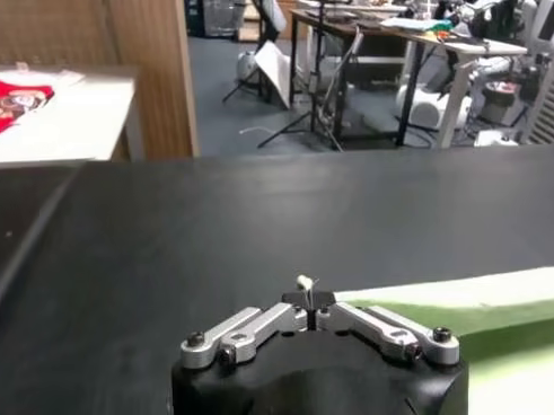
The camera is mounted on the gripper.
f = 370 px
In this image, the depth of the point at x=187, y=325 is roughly 30.0 cm.
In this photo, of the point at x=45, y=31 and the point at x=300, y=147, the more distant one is the point at x=300, y=147.
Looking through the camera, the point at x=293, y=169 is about 52.9 cm away.
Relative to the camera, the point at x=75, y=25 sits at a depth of 112.6 cm.
